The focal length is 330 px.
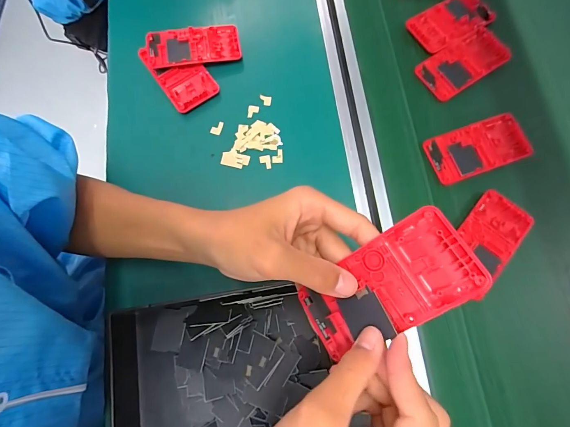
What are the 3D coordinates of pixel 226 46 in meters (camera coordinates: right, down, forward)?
(-0.080, -0.229, 0.441)

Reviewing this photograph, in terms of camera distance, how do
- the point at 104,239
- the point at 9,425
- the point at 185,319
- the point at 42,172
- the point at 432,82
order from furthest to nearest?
the point at 432,82 → the point at 185,319 → the point at 104,239 → the point at 42,172 → the point at 9,425

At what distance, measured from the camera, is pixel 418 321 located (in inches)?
8.65

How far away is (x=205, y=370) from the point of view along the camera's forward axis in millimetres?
329

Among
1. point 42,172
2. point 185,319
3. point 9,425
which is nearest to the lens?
point 9,425

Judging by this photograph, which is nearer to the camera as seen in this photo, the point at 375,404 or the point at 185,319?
the point at 375,404

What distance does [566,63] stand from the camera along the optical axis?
546 mm

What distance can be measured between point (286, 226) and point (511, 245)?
293 millimetres

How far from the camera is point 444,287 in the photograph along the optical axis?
0.715 feet

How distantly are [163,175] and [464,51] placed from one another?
438 mm

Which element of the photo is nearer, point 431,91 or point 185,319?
point 185,319

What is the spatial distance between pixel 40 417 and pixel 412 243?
0.942ft

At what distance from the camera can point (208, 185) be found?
0.42 metres

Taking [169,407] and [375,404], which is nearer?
[375,404]

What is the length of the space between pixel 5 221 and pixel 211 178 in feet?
0.71

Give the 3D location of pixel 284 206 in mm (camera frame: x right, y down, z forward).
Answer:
(0, -6, 247)

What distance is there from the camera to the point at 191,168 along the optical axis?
41.6 centimetres

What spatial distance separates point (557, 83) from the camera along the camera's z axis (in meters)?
0.56

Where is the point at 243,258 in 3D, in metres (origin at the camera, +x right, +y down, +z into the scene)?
(-0.029, 0.031, 0.227)

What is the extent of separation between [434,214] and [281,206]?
0.10m

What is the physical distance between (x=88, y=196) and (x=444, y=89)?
44.6cm

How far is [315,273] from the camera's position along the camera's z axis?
0.23 meters

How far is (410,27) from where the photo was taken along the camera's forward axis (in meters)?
0.45
